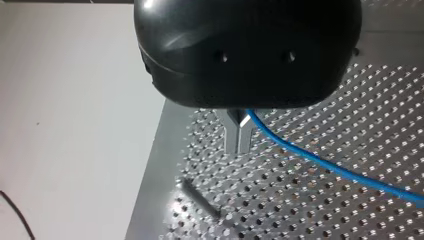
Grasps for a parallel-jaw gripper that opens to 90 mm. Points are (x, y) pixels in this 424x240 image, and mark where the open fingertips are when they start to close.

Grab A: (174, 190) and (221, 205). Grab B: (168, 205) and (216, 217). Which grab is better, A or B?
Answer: A

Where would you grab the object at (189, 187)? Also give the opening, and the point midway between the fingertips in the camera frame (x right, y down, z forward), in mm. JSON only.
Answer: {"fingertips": [[190, 211], [210, 189]], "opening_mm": 35, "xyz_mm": [-18, 85, 365]}

